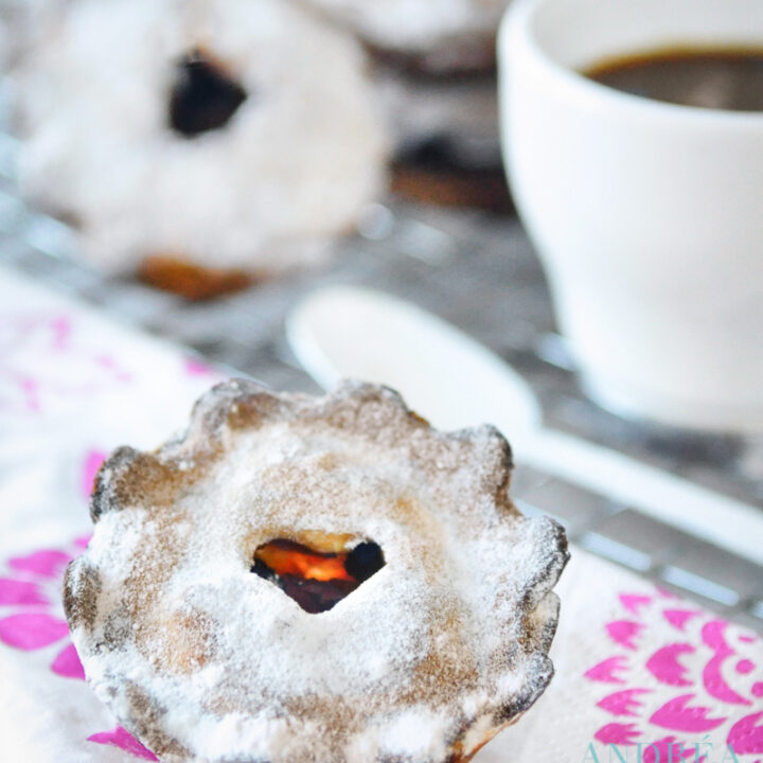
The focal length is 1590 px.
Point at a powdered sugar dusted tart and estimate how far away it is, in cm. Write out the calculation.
Location: (353, 529)
Opposite edges: (69, 580), (552, 592)
Size in pixels = √((552 − 69)² + (592 − 580)²) = 483 px
Actual size ≈ 7.2 cm
Depth = focal length × actual size ÷ size in pixels = 1590 × 7.2 ÷ 483 = 23.7 cm
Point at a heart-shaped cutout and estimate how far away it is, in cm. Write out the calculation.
Location: (317, 571)
Opposite edges: (251, 570), (377, 571)
Size in pixels = √((377 − 251)² + (571 − 570)²) = 126 px
Actual size ≈ 2.0 cm
Depth = focal length × actual size ÷ size in pixels = 1590 × 2.0 ÷ 126 = 25.2 cm
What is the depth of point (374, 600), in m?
0.23
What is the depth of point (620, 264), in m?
0.32
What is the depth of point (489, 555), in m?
0.24
